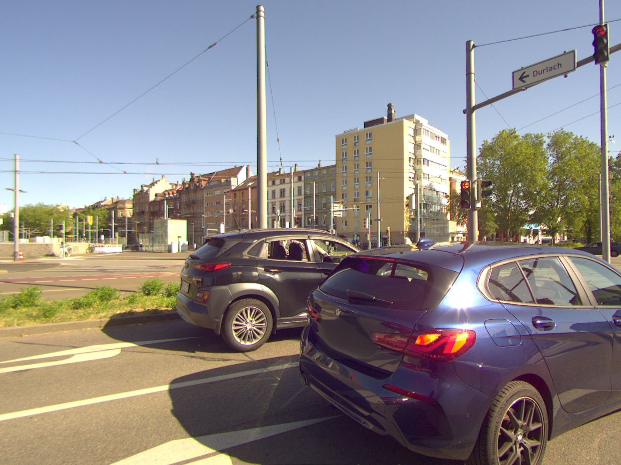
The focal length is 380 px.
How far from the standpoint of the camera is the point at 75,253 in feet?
125

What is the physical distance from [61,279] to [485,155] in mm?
66585

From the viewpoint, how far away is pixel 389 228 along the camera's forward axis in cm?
7061

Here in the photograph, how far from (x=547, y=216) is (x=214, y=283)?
62.3 meters

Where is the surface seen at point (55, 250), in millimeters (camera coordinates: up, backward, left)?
(-1803, -39312, 26265)

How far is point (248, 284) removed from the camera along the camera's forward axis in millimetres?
4934

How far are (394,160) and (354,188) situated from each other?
982 cm

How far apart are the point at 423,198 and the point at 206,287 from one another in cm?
7132

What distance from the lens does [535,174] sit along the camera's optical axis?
2352 inches

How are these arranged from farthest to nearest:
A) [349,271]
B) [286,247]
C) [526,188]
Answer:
[526,188] → [286,247] → [349,271]

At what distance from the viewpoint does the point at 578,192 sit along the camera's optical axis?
59588mm

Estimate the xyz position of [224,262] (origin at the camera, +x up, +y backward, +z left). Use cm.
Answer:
(-38, -493, 111)

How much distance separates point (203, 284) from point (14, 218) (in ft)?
94.6

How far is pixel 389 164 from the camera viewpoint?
70604 millimetres

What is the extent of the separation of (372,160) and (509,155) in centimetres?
2367

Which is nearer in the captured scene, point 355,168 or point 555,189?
point 555,189

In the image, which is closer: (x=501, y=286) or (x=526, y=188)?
(x=501, y=286)

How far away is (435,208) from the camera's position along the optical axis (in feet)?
250

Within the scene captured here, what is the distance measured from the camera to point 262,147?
9750 millimetres

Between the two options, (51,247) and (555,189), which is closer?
(51,247)

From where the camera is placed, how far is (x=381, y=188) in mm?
71801

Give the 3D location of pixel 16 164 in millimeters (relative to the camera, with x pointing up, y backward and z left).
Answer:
(4511, -26471, 20400)

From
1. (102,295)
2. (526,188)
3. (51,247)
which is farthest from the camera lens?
(526,188)
